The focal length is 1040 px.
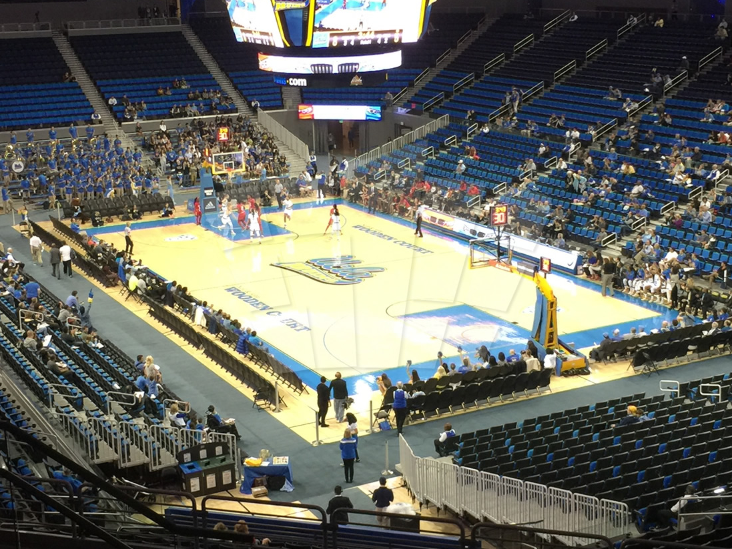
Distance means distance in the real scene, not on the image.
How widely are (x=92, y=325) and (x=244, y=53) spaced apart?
30784mm

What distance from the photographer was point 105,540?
7341 millimetres

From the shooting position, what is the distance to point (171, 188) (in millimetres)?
43455

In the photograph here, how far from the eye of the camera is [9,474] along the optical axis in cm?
718

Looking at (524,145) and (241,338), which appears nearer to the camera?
(241,338)

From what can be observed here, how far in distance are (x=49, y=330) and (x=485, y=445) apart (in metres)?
11.0

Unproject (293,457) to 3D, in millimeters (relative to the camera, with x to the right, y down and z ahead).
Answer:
(-1337, 3406, 19417)

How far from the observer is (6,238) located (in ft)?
123

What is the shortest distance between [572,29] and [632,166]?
15.9m

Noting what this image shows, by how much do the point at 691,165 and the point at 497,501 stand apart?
2257 centimetres

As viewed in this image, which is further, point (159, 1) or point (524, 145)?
point (159, 1)

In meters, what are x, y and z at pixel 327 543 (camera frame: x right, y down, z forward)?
(-0.37, 2.65, 10.30)

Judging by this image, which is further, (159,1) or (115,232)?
(159,1)

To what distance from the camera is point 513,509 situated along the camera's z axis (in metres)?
15.5

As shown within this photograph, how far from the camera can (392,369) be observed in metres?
23.9

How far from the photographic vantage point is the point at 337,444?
66.2 ft

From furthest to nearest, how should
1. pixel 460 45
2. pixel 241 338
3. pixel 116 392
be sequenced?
pixel 460 45 → pixel 241 338 → pixel 116 392

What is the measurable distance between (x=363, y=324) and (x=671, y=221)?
11615 mm

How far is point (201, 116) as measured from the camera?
50.2 metres

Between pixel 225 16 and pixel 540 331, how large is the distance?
129 feet

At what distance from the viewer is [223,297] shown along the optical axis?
97.3 ft

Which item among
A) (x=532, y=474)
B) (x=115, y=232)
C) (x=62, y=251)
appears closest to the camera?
(x=532, y=474)

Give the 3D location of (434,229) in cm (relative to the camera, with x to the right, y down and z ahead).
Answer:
(254, -168, 3845)
